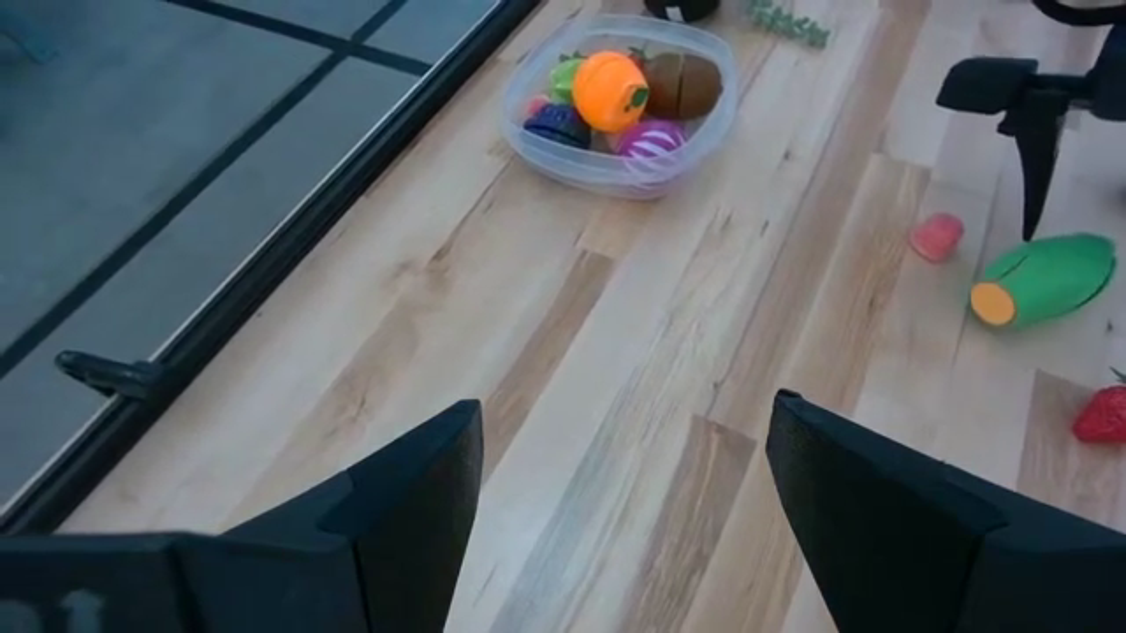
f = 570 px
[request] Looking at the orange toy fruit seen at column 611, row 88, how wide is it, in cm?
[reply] 5.2 cm
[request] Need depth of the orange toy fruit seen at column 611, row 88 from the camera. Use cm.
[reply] 40.0 cm
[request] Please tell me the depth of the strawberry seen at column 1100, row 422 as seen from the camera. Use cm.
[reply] 30.6 cm
